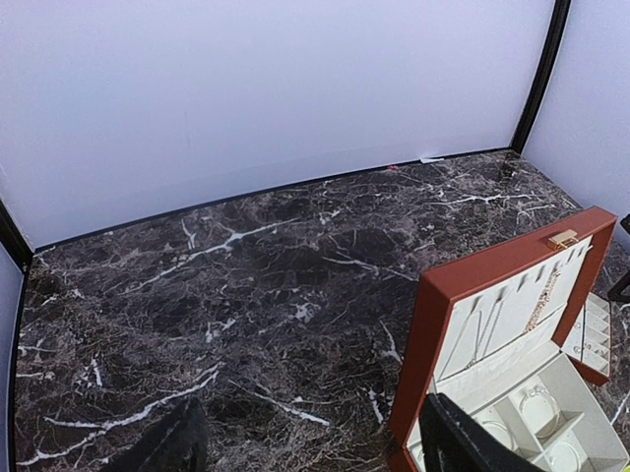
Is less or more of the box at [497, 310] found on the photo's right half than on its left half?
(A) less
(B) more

B

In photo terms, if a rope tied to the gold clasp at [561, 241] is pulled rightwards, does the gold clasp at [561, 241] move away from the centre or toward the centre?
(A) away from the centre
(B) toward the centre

A

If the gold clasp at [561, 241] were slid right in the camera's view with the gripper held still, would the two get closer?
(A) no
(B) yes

A

